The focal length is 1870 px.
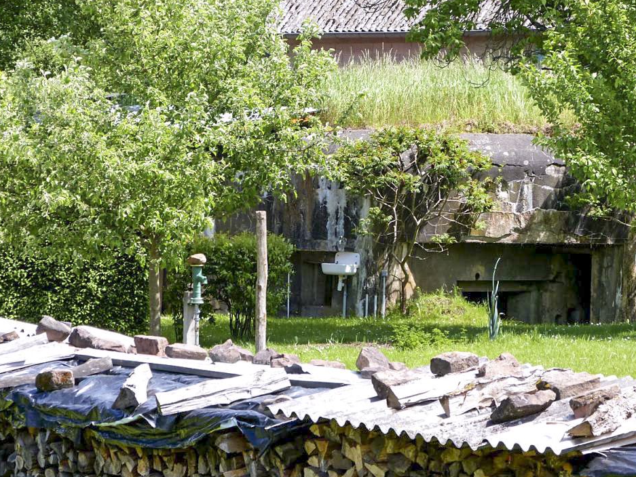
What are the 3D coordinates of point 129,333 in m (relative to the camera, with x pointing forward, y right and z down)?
(23.82, -2.41, 1.21)

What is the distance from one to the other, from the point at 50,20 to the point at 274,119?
26.1m

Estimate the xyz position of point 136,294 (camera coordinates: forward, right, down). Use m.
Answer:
(23.90, -2.32, 0.72)

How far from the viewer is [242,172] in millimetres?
21640

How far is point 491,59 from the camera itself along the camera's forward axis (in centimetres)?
3314

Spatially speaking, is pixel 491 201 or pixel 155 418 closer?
pixel 155 418

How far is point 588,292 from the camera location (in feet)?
106

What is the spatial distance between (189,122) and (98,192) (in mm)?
1304

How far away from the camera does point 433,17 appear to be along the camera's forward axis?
27314mm

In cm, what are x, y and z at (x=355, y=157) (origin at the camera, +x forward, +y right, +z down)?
(2729, 55, -118)

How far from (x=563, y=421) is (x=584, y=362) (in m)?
11.3

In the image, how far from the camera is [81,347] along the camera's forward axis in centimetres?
1279

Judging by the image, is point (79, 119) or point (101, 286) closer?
point (79, 119)

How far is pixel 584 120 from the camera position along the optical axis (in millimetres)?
18288

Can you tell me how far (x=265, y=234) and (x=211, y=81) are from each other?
319 cm

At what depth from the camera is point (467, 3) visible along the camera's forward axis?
26969mm

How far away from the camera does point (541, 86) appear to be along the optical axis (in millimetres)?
18350

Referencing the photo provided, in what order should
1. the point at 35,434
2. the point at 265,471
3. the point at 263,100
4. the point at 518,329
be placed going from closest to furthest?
the point at 265,471
the point at 35,434
the point at 263,100
the point at 518,329

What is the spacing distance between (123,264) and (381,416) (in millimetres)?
15901

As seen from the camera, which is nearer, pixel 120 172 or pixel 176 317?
pixel 120 172

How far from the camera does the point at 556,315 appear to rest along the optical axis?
104 ft

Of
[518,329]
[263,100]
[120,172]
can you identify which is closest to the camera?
[120,172]

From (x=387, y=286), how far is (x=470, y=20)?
14.1 feet
